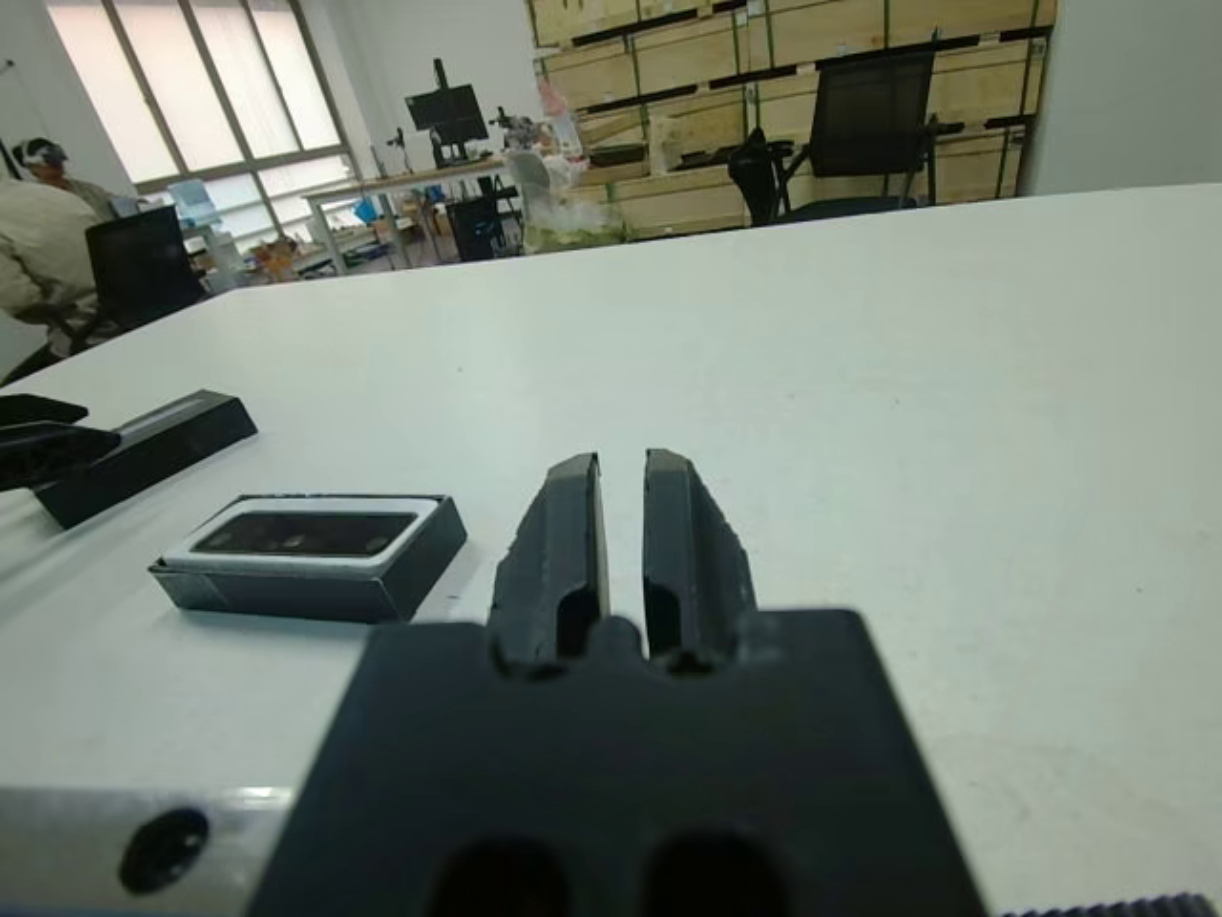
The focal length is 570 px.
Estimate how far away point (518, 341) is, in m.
0.449
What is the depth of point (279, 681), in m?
0.182
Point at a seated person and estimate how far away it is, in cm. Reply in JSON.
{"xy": [50, 211], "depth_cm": 183.8}
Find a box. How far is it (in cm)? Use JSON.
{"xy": [306, 556], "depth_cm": 19.7}
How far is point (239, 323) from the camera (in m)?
0.685
